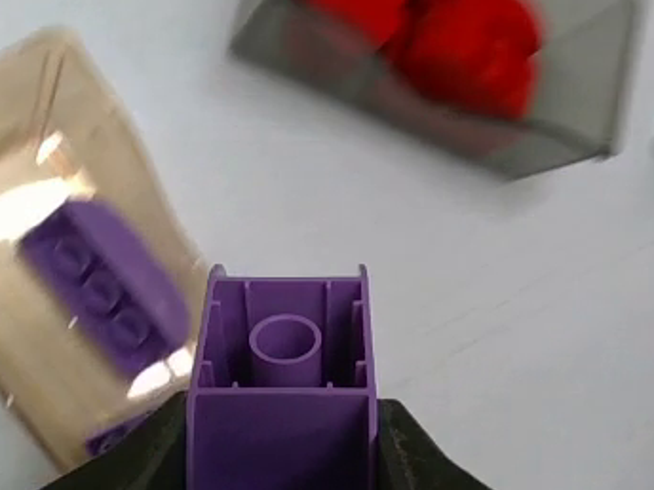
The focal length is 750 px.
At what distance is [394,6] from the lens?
1.057 ft

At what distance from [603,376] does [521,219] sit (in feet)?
0.312

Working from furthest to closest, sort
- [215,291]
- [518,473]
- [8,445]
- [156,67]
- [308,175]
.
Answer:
1. [518,473]
2. [308,175]
3. [156,67]
4. [8,445]
5. [215,291]

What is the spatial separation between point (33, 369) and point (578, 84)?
0.264 meters

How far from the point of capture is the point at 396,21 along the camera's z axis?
12.77 inches

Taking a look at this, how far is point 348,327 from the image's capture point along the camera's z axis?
0.162 metres

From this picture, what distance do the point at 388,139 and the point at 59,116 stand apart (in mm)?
148

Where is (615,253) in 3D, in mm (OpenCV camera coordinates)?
(155, 5, 405)

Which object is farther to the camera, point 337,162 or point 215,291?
point 337,162

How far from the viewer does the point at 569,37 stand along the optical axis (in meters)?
0.360

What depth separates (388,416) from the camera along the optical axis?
0.418 feet

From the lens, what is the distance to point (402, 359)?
34.0 centimetres

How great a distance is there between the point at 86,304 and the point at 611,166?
288 mm

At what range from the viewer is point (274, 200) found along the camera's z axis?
326 millimetres

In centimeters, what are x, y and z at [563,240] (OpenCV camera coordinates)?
(12.3, -0.2, 39.1)

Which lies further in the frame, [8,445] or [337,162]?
[337,162]

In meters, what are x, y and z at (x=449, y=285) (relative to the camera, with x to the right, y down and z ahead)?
(0.058, 0.020, 0.357)

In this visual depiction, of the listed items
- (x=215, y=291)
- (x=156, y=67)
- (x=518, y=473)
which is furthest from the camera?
(x=518, y=473)

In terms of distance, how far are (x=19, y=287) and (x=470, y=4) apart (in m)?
0.221

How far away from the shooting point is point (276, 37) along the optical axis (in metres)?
0.309

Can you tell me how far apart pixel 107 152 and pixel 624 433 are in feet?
0.974

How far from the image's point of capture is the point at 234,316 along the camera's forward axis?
0.538 feet

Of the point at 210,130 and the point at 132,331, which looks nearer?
the point at 132,331
